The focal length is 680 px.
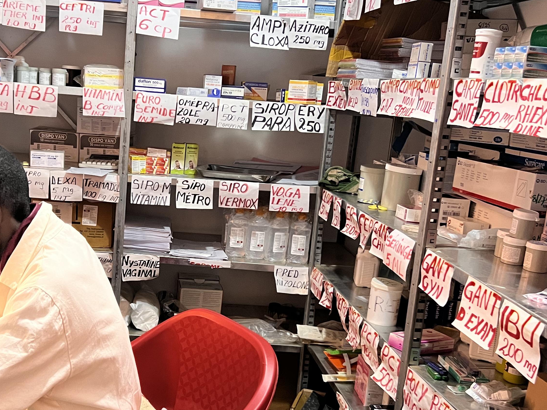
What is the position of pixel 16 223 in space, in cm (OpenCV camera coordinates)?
(-63, 5, 160)

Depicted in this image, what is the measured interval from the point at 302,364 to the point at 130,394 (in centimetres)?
203

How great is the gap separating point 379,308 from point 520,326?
3.40 ft

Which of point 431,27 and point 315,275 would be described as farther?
point 315,275

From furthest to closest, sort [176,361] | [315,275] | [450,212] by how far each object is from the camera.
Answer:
[315,275] > [450,212] > [176,361]

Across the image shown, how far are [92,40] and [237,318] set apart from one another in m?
1.73

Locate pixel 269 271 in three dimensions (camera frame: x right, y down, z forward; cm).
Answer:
(-3, 39, 400)

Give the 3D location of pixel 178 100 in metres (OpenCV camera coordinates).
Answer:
(-0.46, -0.51, 3.34)

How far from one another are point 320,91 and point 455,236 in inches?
54.4

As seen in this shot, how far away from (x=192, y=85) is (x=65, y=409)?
2.63 m

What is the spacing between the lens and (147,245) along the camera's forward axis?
11.5 ft

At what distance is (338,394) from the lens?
2.90 meters

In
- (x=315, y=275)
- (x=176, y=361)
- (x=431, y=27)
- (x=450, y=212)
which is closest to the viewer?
(x=176, y=361)

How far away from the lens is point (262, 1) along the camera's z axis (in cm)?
378

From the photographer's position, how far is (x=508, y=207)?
2267 mm

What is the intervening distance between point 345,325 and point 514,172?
108cm

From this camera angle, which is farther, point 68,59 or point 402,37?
point 68,59

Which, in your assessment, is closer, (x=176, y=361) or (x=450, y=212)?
(x=176, y=361)

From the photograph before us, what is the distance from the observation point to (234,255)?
11.8 feet

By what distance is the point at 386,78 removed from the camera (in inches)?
114

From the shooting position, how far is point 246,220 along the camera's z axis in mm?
3625

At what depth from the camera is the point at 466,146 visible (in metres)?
2.69

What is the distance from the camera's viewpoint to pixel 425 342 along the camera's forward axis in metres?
2.33
